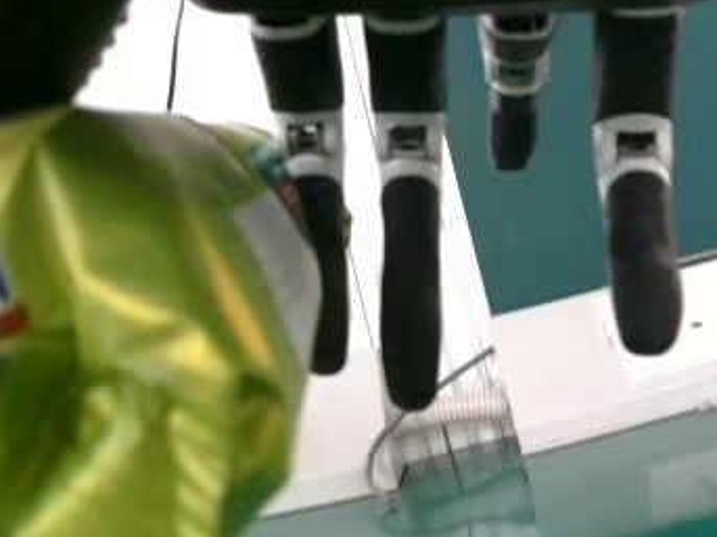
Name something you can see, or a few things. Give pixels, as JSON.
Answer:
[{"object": "packet", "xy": [47, 345]}]

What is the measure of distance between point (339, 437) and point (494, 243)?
0.203 meters

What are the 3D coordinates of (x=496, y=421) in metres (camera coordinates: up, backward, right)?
(-0.111, -0.556, 0.098)

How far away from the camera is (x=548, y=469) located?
482 millimetres

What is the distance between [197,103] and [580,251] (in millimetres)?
349

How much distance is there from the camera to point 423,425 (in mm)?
591

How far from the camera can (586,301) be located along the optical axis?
60.7cm

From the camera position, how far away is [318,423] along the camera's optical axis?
22.98 inches

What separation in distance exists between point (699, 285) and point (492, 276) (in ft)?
0.546

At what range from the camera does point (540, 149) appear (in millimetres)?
637

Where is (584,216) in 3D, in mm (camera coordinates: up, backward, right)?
(42, -627, 185)

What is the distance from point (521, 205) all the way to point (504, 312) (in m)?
0.089

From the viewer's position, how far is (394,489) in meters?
0.531

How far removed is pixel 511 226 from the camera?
2.091 feet

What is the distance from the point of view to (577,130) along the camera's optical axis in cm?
63.3
